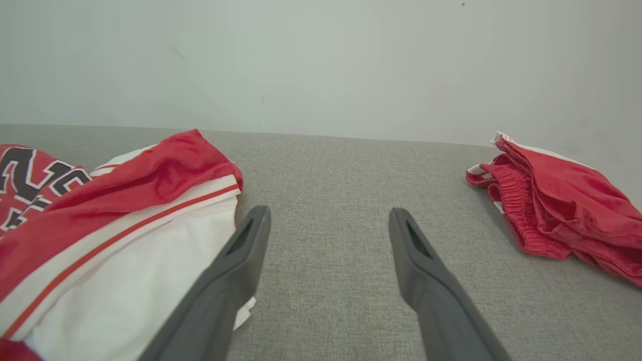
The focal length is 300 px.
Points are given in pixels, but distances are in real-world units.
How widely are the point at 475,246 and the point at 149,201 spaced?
0.26 m

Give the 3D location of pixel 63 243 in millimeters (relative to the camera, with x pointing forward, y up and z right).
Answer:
(166, -34, -139)

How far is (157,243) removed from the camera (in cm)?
19.2

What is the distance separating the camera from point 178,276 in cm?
18.0

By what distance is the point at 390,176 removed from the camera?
0.34 metres

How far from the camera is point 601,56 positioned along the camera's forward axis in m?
0.59

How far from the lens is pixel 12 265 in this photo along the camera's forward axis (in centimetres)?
14.9

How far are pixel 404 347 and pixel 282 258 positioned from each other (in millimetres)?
102

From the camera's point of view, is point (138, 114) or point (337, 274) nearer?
point (337, 274)

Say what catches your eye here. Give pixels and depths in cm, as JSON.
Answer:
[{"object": "white sleeve", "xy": [126, 282], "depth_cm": 17.3}]

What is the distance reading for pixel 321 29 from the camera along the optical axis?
1.841ft

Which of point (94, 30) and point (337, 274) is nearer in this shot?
point (337, 274)

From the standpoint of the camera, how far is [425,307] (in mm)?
77

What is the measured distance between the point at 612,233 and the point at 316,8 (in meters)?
0.53

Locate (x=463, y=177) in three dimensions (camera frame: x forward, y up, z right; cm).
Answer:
(35.6, 0.3, 17.0)

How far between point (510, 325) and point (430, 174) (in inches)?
7.34

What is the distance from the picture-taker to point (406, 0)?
53.3cm

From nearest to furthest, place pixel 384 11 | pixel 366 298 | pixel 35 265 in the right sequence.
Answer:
pixel 35 265 → pixel 366 298 → pixel 384 11
